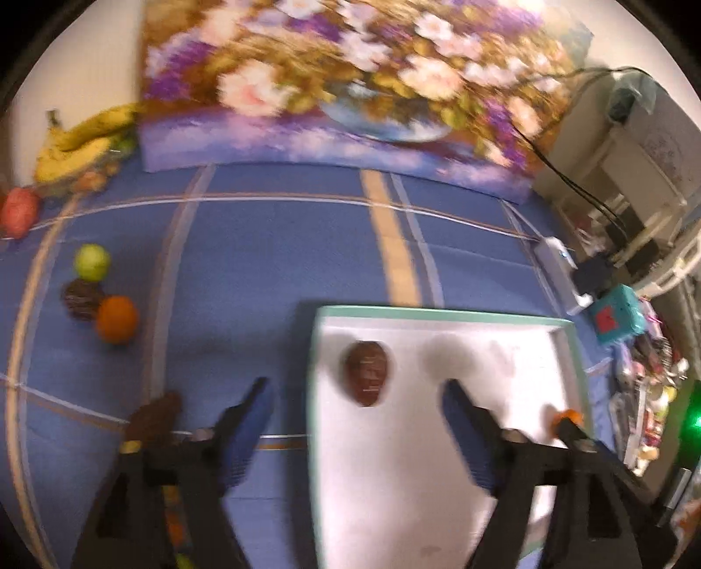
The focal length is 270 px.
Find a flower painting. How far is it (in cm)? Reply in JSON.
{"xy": [351, 88], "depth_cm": 22.4}
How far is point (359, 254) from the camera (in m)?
0.24
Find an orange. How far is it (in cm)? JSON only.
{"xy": [568, 416], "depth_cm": 18.9}
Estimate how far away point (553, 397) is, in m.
0.23
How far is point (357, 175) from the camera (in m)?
0.30
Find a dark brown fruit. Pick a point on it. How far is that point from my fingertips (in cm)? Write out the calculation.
Where the fingertips would meet: at (354, 376), depth ~ 13.1 cm
Dark brown fruit: at (367, 372), depth ~ 17.0 cm
Forward = object depth - fingertip depth = 17.0 - 13.1 = 3.9 cm
Right of the fingertips ~ 0.9 cm
Down from the fingertips ~ 0.8 cm
Total distance = sqrt(forward**2 + right**2 + down**2) = sqrt(3.9**2 + 0.9**2 + 0.8**2) = 4.1 cm
